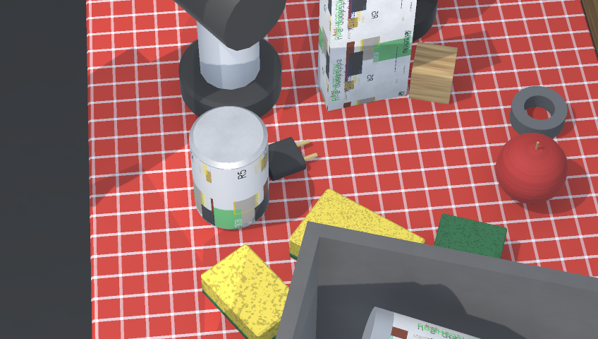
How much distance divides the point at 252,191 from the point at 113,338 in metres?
0.19

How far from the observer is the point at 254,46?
1.39 m

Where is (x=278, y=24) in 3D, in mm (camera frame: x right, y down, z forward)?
(-22, -159, 1522)

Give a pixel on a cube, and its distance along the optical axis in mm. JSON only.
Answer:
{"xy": [432, 73], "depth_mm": 1428}

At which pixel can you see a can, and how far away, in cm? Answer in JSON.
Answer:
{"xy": [230, 167], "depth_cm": 127.8}

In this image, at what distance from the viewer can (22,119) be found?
2.34 m

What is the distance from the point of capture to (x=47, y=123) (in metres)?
2.33

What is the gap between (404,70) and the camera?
1430 mm

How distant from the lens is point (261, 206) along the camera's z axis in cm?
135.6

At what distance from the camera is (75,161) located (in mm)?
2286

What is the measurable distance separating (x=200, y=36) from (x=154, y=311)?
0.912ft

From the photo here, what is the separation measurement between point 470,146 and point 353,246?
1.185 feet

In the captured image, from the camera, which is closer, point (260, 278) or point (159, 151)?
point (260, 278)

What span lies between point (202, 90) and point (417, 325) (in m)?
0.42

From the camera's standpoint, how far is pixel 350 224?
1.33m

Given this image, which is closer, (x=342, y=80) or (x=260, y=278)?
(x=260, y=278)

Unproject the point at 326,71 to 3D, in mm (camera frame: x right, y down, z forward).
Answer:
(28, -100, 1414)

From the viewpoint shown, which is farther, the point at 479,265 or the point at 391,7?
the point at 391,7

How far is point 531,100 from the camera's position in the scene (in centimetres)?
144.7
